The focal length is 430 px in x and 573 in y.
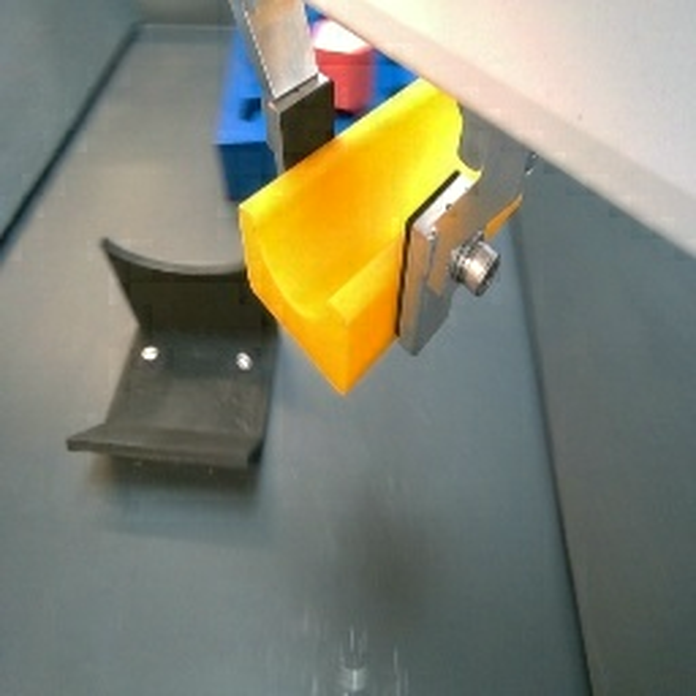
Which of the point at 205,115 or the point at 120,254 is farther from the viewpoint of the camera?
the point at 205,115

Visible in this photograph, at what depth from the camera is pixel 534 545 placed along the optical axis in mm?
273

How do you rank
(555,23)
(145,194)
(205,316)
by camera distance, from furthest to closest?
(145,194) > (205,316) > (555,23)

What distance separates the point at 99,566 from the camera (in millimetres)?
270

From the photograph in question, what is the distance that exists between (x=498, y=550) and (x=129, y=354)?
294 millimetres

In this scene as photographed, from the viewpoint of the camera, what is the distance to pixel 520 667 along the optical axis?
24.2 centimetres

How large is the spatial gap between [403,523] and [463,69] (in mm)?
243

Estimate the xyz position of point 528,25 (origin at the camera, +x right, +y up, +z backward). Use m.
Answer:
(0.028, 0.036, -0.062)

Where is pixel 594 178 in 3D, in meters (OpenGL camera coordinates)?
(0.039, 0.020, -0.065)

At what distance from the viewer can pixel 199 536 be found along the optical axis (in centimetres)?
27.8

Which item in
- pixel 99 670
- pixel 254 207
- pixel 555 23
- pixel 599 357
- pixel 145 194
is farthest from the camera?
pixel 145 194

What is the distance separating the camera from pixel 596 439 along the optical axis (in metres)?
0.273

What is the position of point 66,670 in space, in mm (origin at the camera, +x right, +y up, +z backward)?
(-159, -140, -244)

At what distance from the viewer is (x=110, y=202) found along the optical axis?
43.3 centimetres

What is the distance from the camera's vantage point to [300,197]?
140mm

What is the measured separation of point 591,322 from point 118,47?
61.6cm

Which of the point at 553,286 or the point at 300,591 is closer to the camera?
the point at 300,591

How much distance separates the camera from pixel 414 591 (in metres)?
0.262

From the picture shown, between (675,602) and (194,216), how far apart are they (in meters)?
0.425

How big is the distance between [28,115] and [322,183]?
47.3 cm

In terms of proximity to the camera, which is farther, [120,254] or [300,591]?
[120,254]

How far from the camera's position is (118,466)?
0.989ft

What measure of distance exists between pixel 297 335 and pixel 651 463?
22.6cm
